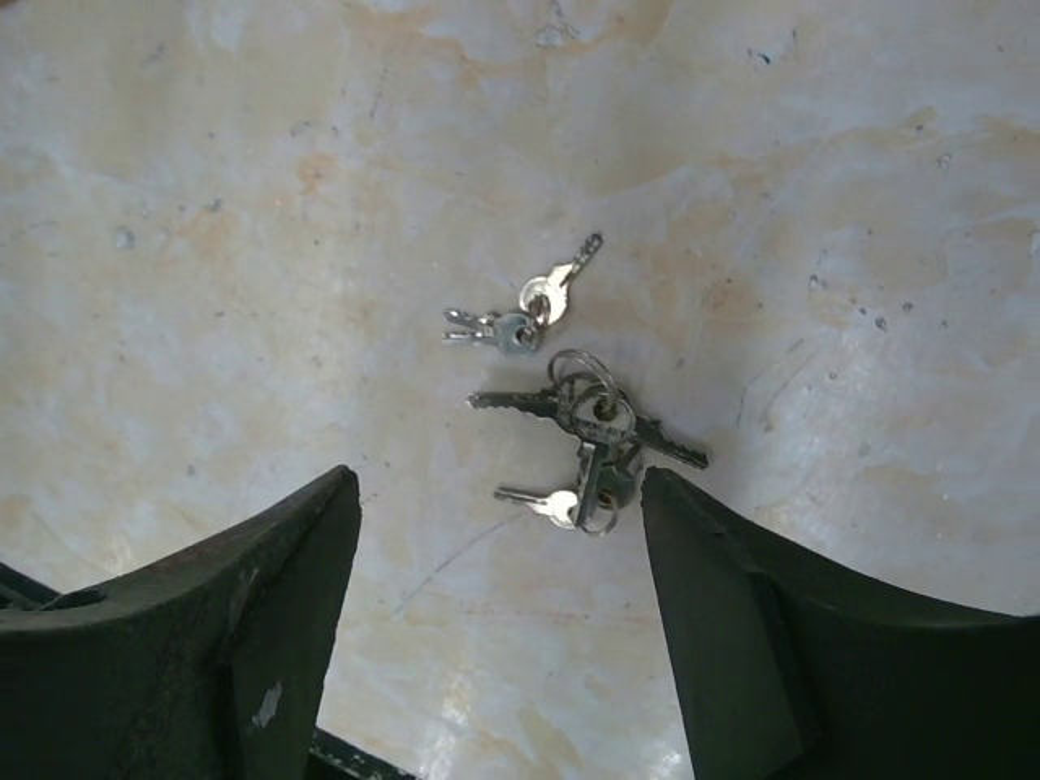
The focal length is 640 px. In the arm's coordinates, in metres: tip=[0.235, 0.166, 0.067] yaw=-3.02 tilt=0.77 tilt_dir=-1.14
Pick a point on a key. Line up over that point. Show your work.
Key: at (543, 296)
Spot straight below the gripper: (555, 433)
Offset right in the picture: about -0.004 m
Offset up in the picture: about 0.043 m
Picture right, in the arm's axes = (cos(yaw), sin(yaw)) = (cos(-3.02), sin(-3.02)) = (-0.993, -0.121)
Picture up, in the arm's axes = (-sin(yaw), cos(yaw)) = (0.121, -0.993)
Move = offset right * picture right + offset up * picture up = -0.004 * (-0.993, -0.121) + 0.043 * (0.121, -0.993) = (0.009, -0.042) m
New position = tip + move = (0.235, 0.166) + (0.009, -0.042) = (0.244, 0.124) m
Length of the move = sqrt(0.009^2 + (-0.042)^2) = 0.043 m
Lined up before the move (within 0.02 m)? 0.043 >= 0.02, so no
